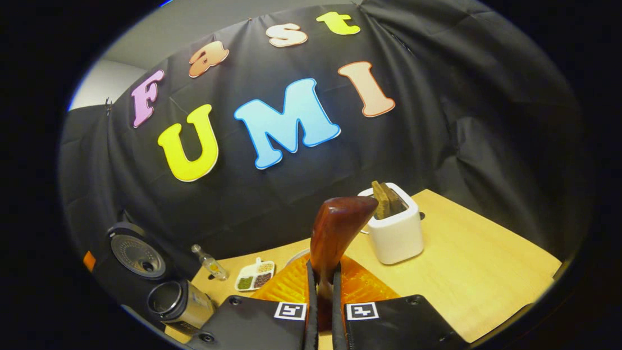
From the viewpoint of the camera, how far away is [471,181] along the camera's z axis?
554 millimetres

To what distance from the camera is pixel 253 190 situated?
70.6 cm

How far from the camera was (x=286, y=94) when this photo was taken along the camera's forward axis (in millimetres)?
650

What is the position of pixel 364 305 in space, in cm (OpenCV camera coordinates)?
(2.3, 6.8, 5.9)

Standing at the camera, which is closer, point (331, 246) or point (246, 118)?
point (331, 246)

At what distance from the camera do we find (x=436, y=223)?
0.43 metres

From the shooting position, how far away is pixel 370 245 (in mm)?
490

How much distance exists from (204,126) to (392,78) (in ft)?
2.80

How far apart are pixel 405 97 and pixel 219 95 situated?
812mm

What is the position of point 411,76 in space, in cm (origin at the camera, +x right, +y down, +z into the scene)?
(44.7, -51.4, 60.6)

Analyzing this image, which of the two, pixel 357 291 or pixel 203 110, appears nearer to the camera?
pixel 357 291

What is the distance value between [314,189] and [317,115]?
329mm

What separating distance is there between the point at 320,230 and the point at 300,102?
66.7 cm

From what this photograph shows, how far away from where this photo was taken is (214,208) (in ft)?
2.32

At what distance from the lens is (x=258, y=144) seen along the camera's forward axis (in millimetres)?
675

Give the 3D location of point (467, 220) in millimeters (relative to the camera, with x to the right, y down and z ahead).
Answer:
(446, 148, 351)

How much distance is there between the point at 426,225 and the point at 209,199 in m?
0.84

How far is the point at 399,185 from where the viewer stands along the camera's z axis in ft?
2.36

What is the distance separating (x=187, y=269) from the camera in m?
0.78

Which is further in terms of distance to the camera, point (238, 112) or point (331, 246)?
point (238, 112)

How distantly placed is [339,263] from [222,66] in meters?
0.92
